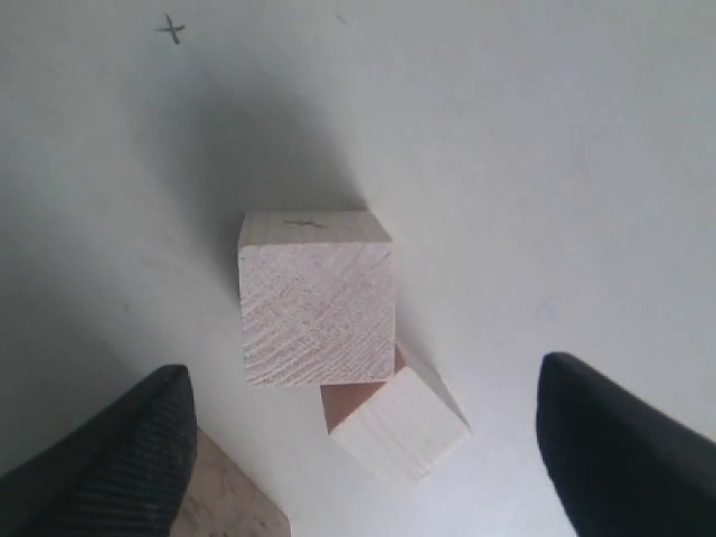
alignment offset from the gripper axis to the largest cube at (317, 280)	1.3 centimetres to the left, then 0.3 centimetres up.
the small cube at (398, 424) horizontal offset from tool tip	1.5 centimetres to the right.
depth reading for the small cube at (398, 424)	20.3 centimetres.
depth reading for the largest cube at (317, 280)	17.3 centimetres.
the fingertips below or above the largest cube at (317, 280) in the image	Below.
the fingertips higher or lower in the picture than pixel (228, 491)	Higher.
